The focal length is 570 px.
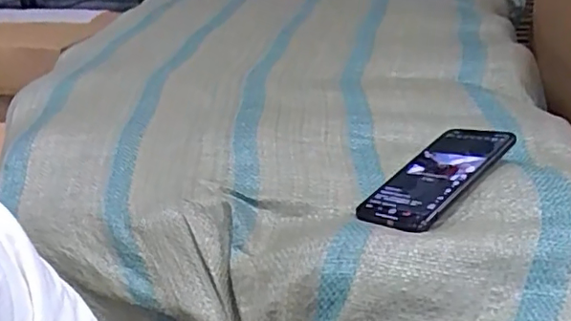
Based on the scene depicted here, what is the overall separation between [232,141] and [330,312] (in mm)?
250

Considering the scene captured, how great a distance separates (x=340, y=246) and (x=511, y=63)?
404 millimetres

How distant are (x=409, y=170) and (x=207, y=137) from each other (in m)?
0.233

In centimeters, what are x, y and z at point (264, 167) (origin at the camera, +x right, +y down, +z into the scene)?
(-2.2, 0.7, 58.9)

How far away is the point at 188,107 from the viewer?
717mm

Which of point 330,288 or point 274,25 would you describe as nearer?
point 330,288

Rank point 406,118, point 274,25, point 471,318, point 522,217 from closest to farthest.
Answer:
point 471,318, point 522,217, point 406,118, point 274,25

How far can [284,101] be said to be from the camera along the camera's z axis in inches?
27.60

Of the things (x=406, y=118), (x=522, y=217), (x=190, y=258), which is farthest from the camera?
(x=406, y=118)

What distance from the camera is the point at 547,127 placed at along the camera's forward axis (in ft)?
1.925

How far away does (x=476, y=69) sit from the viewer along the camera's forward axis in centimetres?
71.9

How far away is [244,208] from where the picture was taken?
0.548 metres

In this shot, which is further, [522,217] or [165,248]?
[165,248]

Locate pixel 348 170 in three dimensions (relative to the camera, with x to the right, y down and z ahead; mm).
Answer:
(63, 10, 571)

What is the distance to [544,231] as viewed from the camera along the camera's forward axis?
17.37 inches

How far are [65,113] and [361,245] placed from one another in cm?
48.5

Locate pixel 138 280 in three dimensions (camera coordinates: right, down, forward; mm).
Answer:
(-138, 112, 532)

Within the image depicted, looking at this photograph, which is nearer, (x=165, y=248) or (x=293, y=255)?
(x=293, y=255)

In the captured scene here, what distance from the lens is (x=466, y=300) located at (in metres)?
0.423

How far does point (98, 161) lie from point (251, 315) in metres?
0.283

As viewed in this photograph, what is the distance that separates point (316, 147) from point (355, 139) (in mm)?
43

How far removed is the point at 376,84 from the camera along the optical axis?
72.6 cm

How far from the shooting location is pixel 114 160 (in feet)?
2.093
